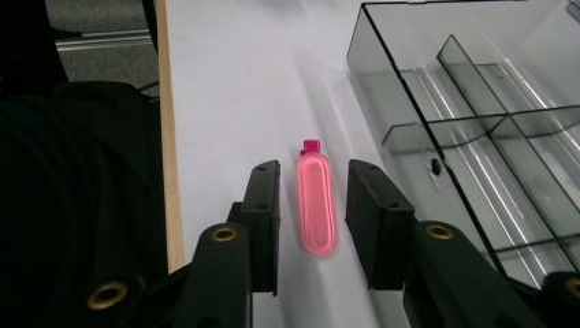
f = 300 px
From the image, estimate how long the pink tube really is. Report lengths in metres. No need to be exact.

0.05 m.

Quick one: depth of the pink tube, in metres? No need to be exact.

0.13 m.

